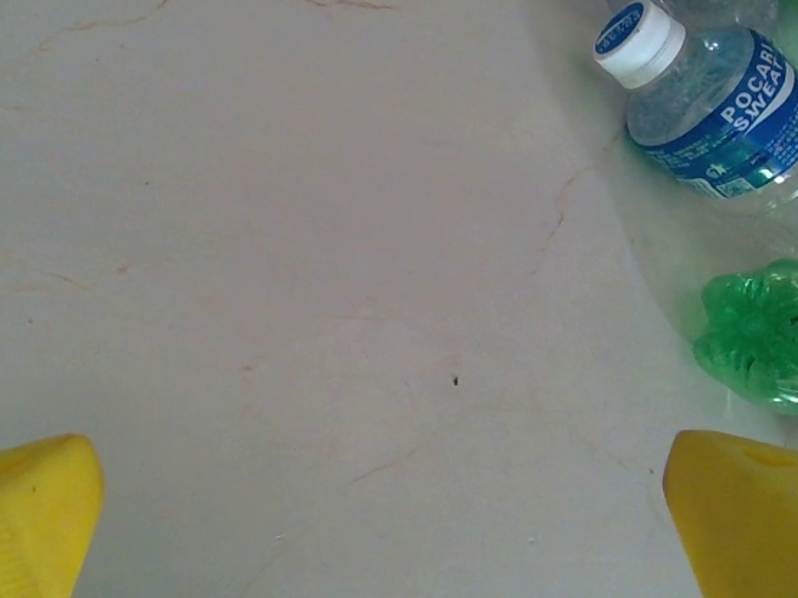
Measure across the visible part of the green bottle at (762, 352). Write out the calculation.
True size: about 5.3 cm
Edges: (762, 269), (762, 404)
Size in pixels = 404 - 269 = 135 px
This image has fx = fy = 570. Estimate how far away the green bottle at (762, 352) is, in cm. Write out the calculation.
Distance from the camera = focal length * true size / size in pixels = 570 * 5.3 / 135 = 22.4 cm
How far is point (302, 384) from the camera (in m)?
0.163
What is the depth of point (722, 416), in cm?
24.9
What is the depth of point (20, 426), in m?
0.129
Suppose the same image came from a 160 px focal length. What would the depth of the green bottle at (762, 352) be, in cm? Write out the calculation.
Distance from the camera = focal length * true size / size in pixels = 160 * 5.3 / 135 = 6.3 cm
